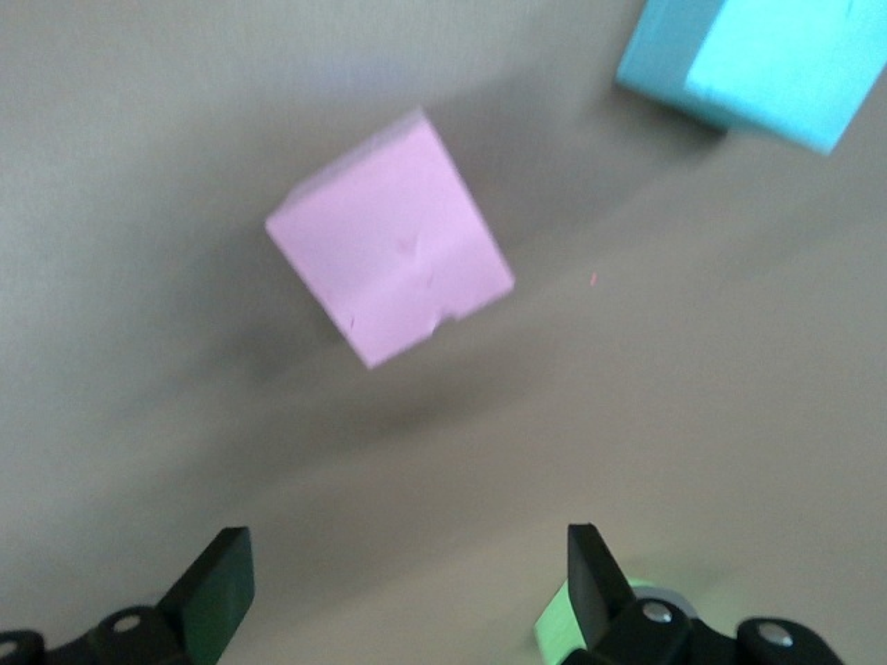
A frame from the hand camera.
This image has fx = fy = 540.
Is the light blue block located at (754, 63) less than 12 cm from where the fingers end? Write 1 for yes and 0 for no. -> 0
I'm teleoperating. How do I nudge the gripper in its own frame to get to the loose pink block located at (390, 238)? (Unit: cm) -> Go 0.7 cm to the left, 8.9 cm up and 1.7 cm forward.
